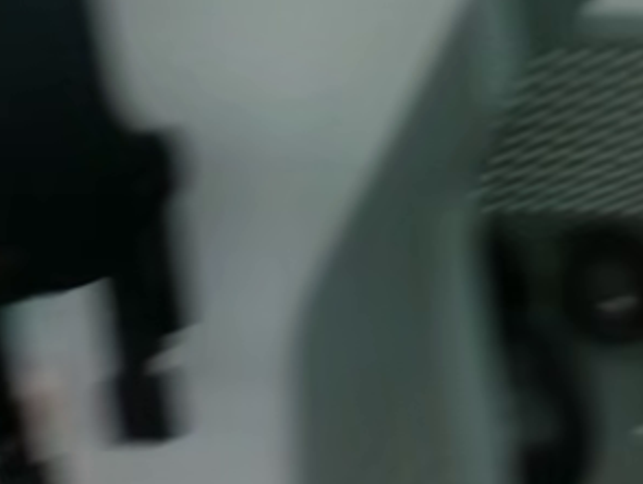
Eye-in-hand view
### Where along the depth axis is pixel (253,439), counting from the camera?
45 cm

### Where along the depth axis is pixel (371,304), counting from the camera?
37 cm

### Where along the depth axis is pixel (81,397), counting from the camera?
44 cm

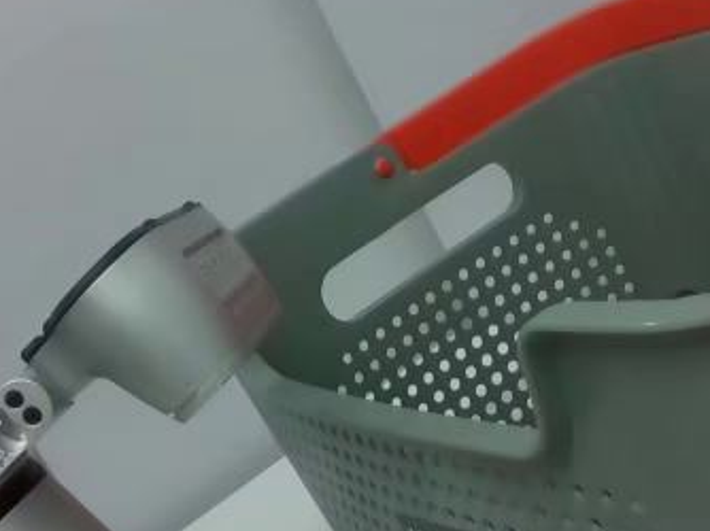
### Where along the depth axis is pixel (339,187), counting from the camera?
57 cm

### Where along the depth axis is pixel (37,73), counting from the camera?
79 cm

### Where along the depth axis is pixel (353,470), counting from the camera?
43 cm

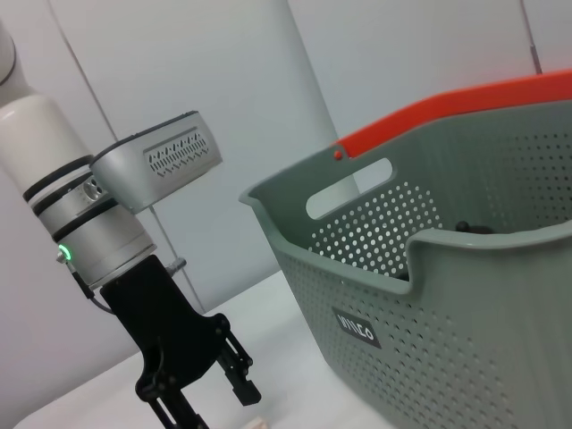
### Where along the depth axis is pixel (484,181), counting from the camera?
57 cm

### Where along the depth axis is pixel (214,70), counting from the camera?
77 cm

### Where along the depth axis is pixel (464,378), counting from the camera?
29 cm

